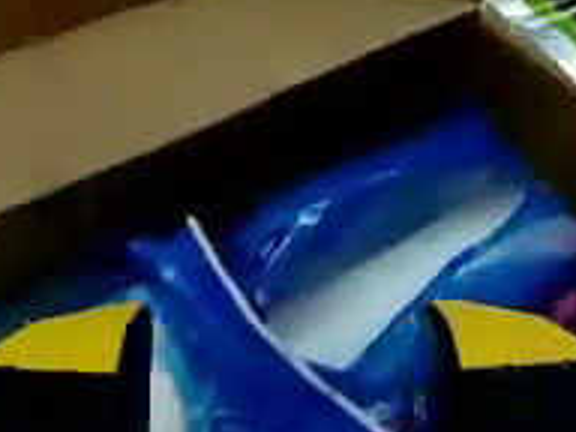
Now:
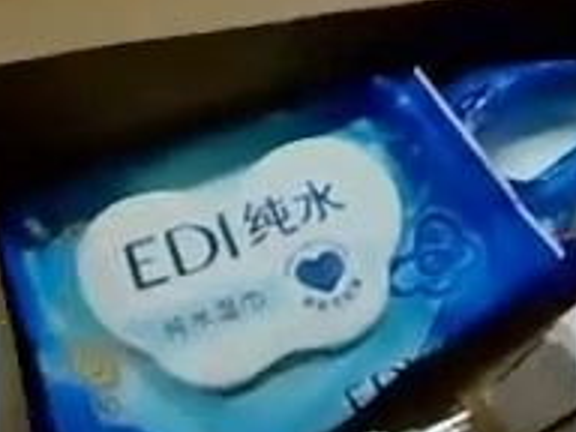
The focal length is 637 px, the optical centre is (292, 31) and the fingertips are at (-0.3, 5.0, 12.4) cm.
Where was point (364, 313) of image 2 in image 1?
out of view
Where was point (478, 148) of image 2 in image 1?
[268, 331]
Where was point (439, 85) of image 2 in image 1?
[225, 234]
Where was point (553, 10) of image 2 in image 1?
[398, 69]
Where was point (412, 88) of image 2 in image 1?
[185, 252]
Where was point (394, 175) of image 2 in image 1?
[173, 364]
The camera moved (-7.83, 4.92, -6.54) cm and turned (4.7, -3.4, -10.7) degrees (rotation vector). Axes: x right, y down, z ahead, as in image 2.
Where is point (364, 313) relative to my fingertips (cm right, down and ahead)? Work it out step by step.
Same point in image 1: out of view, so can't triangulate
Depth ≈ 18.4 cm
Right of the camera ≈ 2.3 cm
Down from the camera ≈ 8.8 cm
Offset = (right, down, depth) - fingertips = (2.3, 8.8, 18.4) - (-0.3, 5.0, 12.4) = (2.6, 3.8, 6.0) cm
If I closed now, would that point be between the fingertips? no
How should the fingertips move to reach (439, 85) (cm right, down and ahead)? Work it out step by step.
Same point in image 1: (225, 234)
Lens distortion: small
With the camera's turn undone = (225, 234) rotated by (-4.7, 3.4, 10.7) degrees = (219, 278)
Disparity in x = 219 - 439 = -220 px
Pixels from centre = 219 - 292 = -73 px
Depth = (focal length × move right - pixels from centre × move ahead) / disparity = (637 × (-7.83) - (-73) × (-6.54)) / (-220) = (-4987.71 - 477.42) / (-220) = -5465.13 / (-220) = 24.8 cm
Right of the camera ≈ 5.9 cm
Down from the camera ≈ 2.1 cm
Offset = (right, down, depth) - fingertips = (5.9, 2.1, 24.8) - (-0.3, 5.0, 12.4) = (6.2, -2.9, 12.4) cm
If I closed now, would that point be between the fingertips? no
